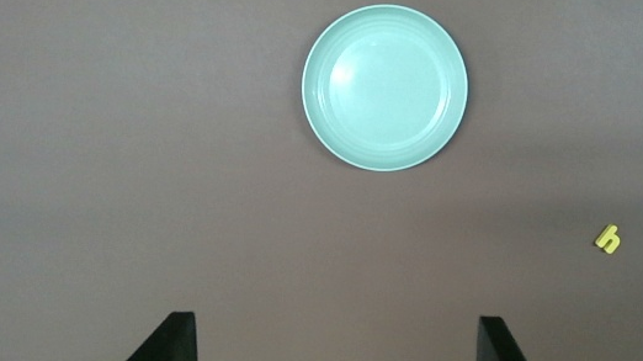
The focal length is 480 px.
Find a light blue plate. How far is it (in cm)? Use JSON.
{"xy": [384, 85], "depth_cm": 59.6}
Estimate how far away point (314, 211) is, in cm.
62.6
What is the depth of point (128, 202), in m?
0.630
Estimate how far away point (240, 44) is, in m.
0.599
